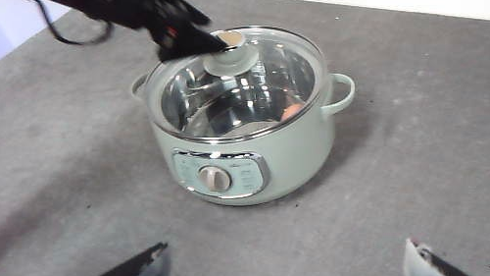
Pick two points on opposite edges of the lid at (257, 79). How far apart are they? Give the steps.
Real size ≈ 23.2 cm
Edge pixels: (147, 101), (324, 67)
Size in the image = √((324 − 147)² + (101 − 67)²) = 180 px
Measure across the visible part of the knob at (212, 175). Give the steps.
Real size ≈ 3.8 cm
Edge pixels: (204, 167), (226, 189)
Size in the image = √((226 − 204)² + (189 − 167)²) = 31 px
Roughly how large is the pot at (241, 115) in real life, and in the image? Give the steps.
Real size ≈ 23.4 cm
Edge pixels: (166, 159), (327, 72)
Size in the image = √((327 − 166)² + (159 − 72)²) = 183 px
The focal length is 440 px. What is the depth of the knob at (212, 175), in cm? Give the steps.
Distance from the camera = focal length × real size / size in the image = 440 × 3.8 / 31 = 53.9 cm
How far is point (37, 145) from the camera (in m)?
0.736
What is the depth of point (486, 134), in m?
0.645
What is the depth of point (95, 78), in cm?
85.3
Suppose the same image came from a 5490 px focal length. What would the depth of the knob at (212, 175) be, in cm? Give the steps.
Distance from the camera = focal length × real size / size in the image = 5490 × 3.8 / 31 = 673.0 cm
